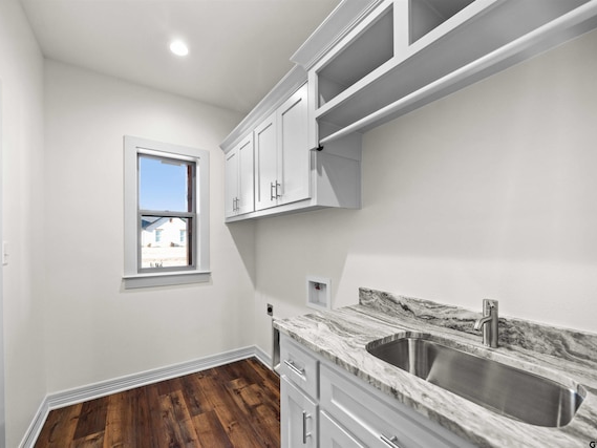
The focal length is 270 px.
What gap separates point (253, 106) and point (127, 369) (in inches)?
111

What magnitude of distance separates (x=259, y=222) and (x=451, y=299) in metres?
2.11

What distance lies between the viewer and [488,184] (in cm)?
121

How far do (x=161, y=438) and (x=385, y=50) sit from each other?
2.69 meters

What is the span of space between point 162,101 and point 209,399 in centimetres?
270

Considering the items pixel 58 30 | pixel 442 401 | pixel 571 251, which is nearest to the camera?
pixel 442 401

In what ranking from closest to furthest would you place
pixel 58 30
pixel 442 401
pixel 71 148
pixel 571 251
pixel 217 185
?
pixel 442 401, pixel 571 251, pixel 58 30, pixel 71 148, pixel 217 185

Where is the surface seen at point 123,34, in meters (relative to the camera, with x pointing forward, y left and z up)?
(1.87, 1.22, 1.32)

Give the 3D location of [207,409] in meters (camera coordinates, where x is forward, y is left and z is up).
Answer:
(2.09, 0.71, -1.43)

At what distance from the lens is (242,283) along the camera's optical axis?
9.94 ft

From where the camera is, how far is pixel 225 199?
2907mm

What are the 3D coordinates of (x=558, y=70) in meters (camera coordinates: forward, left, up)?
(1.03, -0.93, 0.55)

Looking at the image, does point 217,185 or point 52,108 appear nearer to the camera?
point 52,108

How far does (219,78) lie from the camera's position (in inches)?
94.7

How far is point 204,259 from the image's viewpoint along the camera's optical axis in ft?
9.10

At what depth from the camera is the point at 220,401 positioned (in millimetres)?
2200

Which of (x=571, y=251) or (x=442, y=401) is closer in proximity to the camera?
(x=442, y=401)

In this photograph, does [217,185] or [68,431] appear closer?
[68,431]

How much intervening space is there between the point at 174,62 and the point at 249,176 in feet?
3.53

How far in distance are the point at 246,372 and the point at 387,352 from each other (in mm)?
1926

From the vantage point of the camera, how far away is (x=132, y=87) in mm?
2456

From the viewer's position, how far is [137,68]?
2.25 metres

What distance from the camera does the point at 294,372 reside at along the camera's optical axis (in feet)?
4.23
